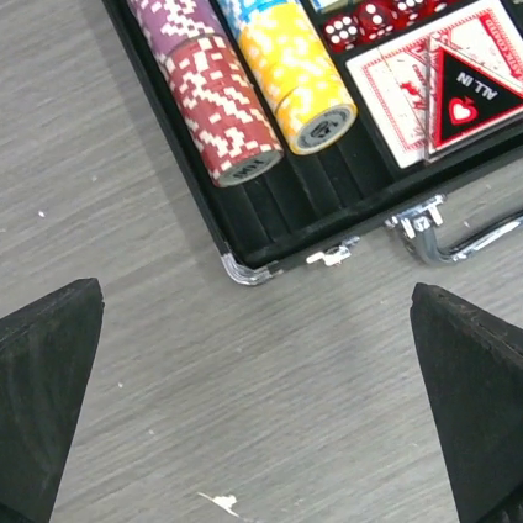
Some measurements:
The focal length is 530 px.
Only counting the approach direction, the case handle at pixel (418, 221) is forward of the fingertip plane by 9 cm.
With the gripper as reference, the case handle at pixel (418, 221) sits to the right.
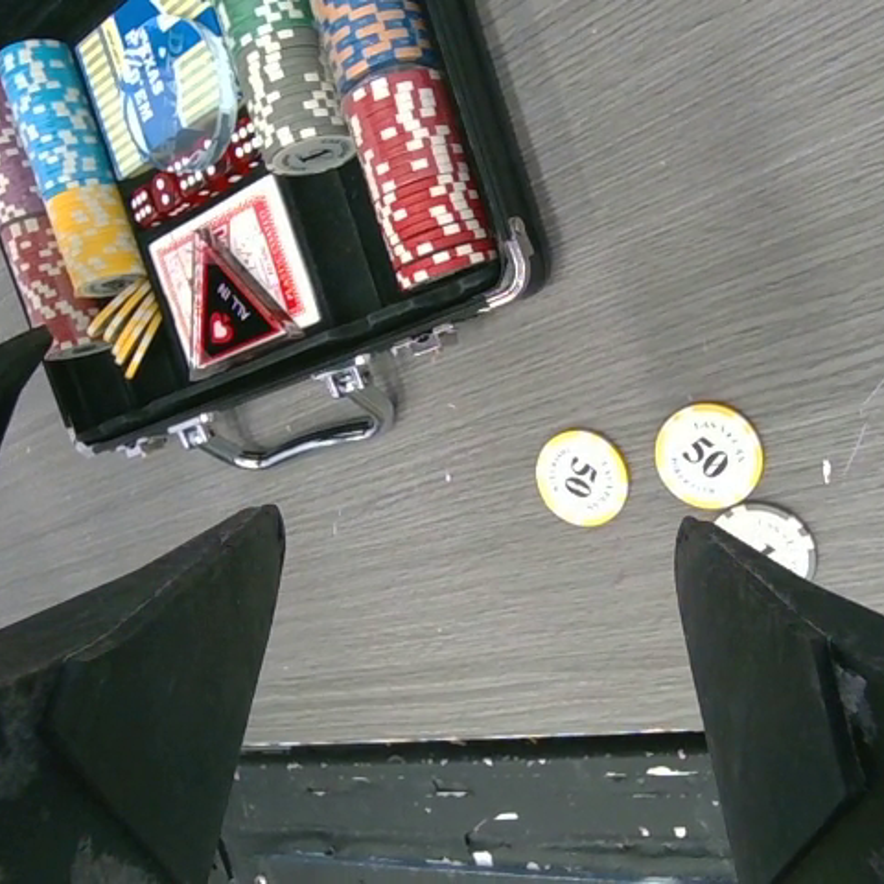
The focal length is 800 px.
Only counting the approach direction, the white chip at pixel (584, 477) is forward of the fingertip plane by 11 cm.
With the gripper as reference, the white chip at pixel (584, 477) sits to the right.
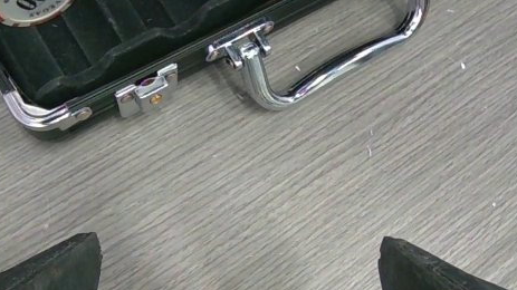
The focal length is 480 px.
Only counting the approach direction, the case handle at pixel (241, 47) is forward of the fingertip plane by 10 cm.
